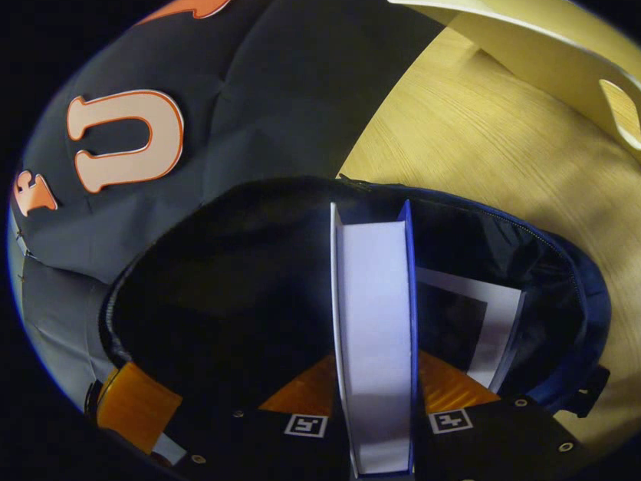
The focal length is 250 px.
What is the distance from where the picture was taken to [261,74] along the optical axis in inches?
12.35

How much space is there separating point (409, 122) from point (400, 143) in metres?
0.045

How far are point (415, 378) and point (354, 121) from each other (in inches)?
20.26

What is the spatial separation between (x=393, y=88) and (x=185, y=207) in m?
0.569

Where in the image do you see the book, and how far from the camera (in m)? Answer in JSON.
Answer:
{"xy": [373, 331], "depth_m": 0.101}

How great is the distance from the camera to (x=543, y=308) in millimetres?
121

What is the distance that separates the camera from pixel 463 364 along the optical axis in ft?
0.527

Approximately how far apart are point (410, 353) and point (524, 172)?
21.7 centimetres

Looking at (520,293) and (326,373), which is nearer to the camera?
(326,373)

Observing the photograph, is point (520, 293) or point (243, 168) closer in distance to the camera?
point (520, 293)

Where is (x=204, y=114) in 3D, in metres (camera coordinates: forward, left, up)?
(0.358, 0.227, 0.257)

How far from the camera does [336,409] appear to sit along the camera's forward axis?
0.255 ft

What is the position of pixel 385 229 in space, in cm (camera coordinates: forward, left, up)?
(11.6, -3.1, 0.6)

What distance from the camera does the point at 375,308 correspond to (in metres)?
0.105

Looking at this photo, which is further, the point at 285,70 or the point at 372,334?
the point at 285,70

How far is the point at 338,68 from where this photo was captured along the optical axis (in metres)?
0.335

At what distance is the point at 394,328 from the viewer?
99 mm

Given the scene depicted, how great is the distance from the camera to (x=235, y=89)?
0.329 meters
